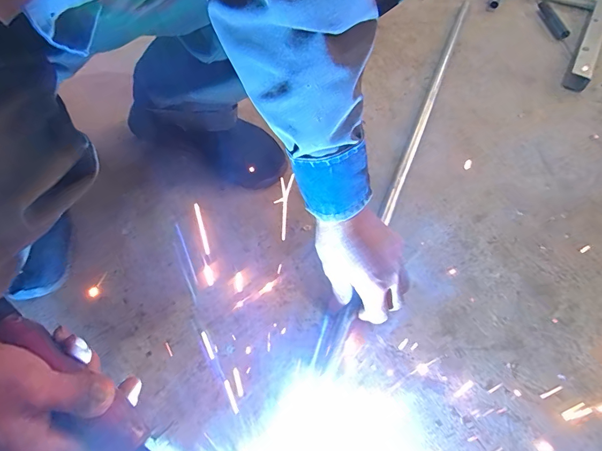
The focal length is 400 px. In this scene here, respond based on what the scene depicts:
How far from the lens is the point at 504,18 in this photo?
916 mm

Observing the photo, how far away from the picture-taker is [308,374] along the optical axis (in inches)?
17.75

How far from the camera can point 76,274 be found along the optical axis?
489 mm

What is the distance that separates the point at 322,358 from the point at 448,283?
18.8cm

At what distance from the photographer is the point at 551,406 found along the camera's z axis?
44.1cm

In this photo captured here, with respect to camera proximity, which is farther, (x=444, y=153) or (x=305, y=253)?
(x=444, y=153)

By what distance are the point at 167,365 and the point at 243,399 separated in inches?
3.56

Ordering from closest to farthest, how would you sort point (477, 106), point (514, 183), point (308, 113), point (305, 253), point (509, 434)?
1. point (308, 113)
2. point (509, 434)
3. point (305, 253)
4. point (514, 183)
5. point (477, 106)

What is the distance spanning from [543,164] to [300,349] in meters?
0.482

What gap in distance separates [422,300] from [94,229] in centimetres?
43.7

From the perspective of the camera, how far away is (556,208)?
590 millimetres

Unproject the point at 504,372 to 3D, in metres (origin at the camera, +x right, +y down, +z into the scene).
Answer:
(0.217, 0.156, 0.462)

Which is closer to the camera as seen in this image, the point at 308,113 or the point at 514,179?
the point at 308,113

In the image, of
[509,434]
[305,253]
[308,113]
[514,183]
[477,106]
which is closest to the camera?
[308,113]

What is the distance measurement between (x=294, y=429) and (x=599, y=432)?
0.299 metres

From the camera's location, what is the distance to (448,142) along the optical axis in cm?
67.0

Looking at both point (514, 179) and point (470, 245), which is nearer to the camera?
point (470, 245)

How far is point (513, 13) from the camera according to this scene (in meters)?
0.936

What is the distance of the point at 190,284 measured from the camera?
49.7 centimetres

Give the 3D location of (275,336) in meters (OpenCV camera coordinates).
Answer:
(-0.031, 0.126, 0.470)

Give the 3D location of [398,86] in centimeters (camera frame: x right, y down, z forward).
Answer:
(18.7, -27.2, 75.7)

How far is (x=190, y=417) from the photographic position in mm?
419

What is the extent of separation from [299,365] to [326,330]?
4.9 cm
